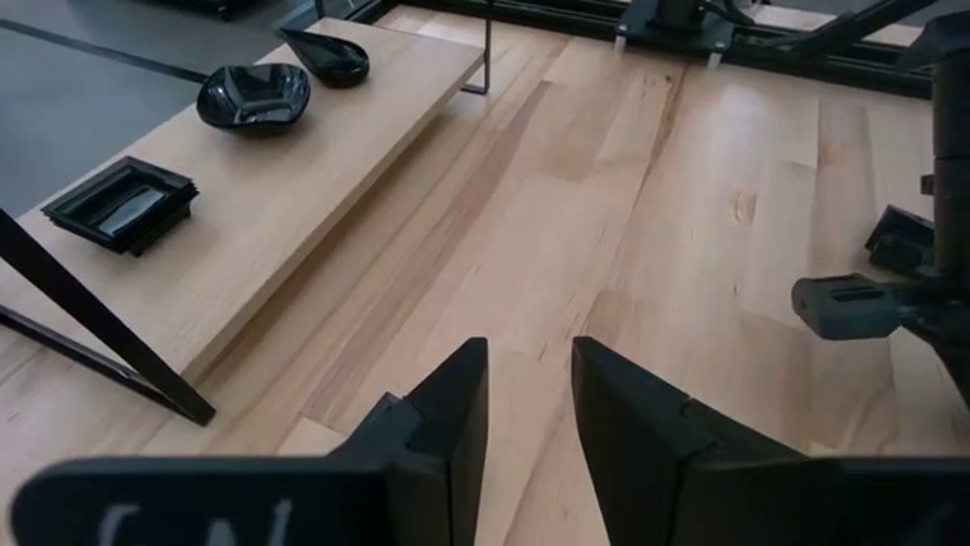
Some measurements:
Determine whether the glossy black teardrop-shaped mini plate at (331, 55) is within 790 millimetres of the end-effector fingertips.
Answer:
Yep.
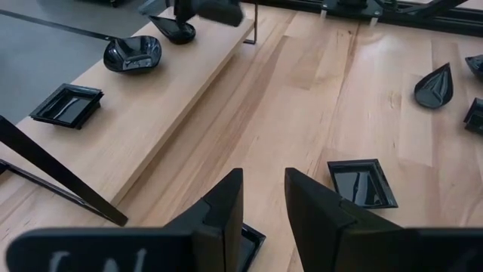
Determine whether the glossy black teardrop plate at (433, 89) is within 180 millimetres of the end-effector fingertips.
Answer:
Nope.
